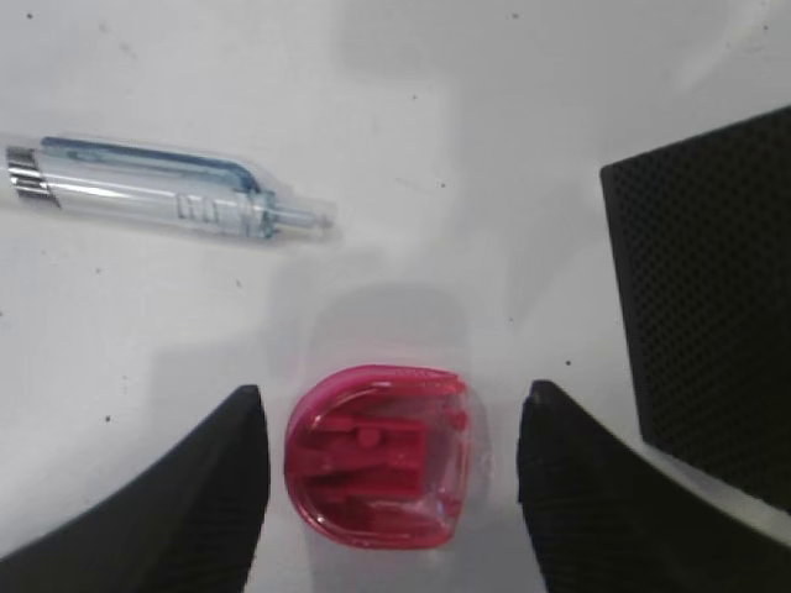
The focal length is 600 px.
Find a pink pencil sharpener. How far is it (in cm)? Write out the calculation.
Position in the image: (377, 455)
Opposite edges: (284, 452), (471, 461)
Span in pixels = √((471 - 284)² + (461 - 452)²) = 187 px
Real span ≈ 4.3 cm
Distance = focal length · real span / span in pixels = 600 · 4.3 / 187 = 13.8 cm
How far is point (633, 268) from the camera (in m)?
0.145
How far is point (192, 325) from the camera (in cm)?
13.6
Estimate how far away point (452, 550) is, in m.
0.146
